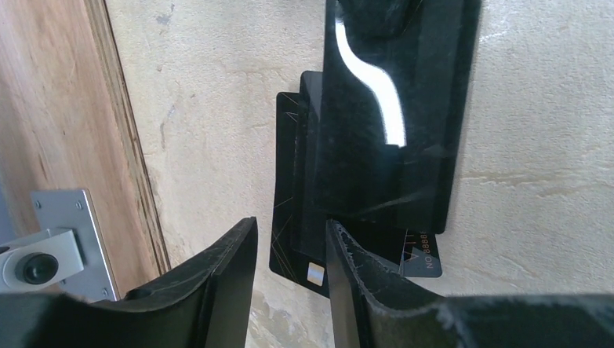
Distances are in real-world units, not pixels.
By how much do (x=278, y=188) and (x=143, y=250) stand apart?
135 mm

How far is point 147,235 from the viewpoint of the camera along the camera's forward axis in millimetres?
235

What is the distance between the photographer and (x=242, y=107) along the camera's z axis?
0.583 feet

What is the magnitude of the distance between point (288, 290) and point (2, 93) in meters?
0.306

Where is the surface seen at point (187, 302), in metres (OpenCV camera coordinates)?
(-0.024, 0.025, 0.066)

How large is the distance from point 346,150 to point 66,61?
0.702 feet

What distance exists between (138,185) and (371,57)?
7.14 inches

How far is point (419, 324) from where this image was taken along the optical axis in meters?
0.041

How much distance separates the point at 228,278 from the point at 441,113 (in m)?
0.092

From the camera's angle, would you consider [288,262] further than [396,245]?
Yes

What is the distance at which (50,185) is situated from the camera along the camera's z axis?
0.289 meters

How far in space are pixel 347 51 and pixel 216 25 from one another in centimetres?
8.4

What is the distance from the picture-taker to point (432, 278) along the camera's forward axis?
0.147m

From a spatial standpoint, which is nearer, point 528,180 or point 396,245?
point 528,180

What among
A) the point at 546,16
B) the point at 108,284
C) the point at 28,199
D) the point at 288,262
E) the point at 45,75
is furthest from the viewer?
the point at 28,199

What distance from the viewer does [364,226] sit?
0.471 feet

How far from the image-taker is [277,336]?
208 millimetres

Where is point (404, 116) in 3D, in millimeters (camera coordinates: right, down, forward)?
(37, -22, 126)

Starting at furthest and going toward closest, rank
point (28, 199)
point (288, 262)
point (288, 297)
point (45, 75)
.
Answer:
point (28, 199)
point (45, 75)
point (288, 297)
point (288, 262)

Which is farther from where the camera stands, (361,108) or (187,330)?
(361,108)

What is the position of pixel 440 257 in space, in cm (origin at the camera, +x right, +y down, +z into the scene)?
(5.7, 3.5, 14.3)

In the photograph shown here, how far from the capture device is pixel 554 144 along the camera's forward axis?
0.113 metres

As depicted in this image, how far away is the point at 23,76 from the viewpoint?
0.874 ft
